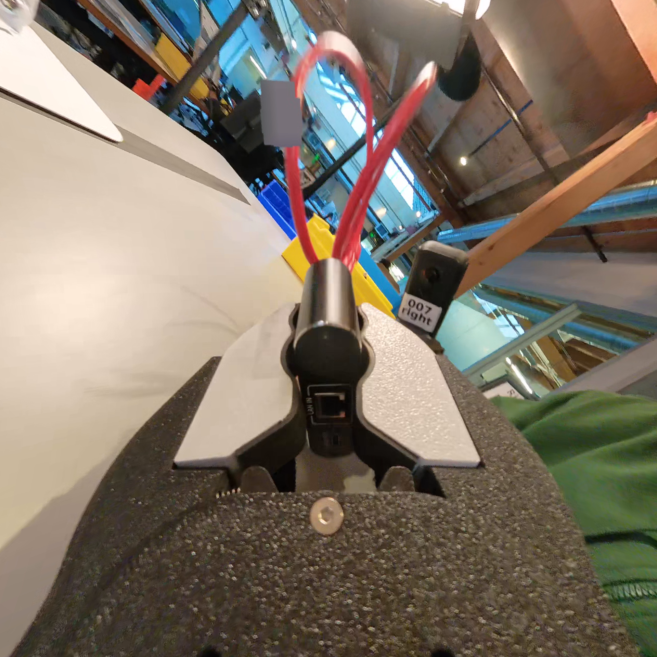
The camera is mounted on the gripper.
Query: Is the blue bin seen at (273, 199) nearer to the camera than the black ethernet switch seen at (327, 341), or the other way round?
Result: black ethernet switch
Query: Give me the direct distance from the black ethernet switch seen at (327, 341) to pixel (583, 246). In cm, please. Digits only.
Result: 487.9
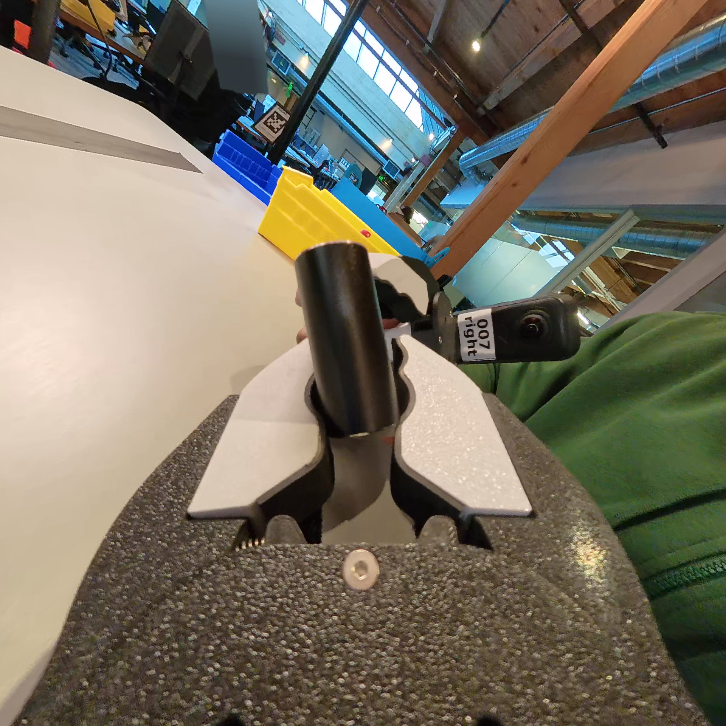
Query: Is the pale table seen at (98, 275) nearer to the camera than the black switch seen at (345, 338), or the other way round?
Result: black switch
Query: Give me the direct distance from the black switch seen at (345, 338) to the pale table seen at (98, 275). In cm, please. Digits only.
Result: 21.6
